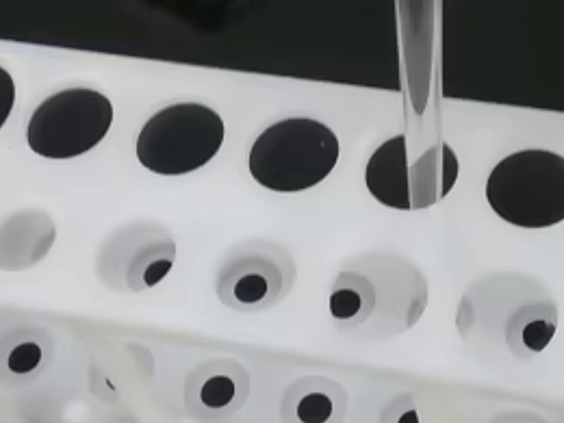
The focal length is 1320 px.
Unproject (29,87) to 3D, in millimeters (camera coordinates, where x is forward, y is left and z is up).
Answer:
(339, 63, 31)

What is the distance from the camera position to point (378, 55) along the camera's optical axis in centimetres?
43.3

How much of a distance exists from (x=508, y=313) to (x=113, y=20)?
176 millimetres

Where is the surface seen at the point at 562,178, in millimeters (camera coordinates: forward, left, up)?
(353, -76, 9)

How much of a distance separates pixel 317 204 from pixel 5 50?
0.096 metres

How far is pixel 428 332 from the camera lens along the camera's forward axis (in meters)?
0.288

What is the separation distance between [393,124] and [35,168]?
0.087 metres

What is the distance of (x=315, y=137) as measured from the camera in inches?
13.19

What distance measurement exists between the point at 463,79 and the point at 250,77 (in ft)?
0.376

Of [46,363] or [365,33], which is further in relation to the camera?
[365,33]

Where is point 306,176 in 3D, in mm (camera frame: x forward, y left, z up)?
(339, -6, 9)

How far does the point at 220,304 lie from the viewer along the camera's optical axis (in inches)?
11.83

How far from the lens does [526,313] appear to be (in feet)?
1.244

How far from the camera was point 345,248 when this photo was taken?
30.1cm

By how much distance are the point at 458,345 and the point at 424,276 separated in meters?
0.019

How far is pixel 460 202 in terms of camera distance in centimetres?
30.1

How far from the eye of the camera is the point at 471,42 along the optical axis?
0.429 metres

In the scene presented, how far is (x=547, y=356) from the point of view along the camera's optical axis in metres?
0.281
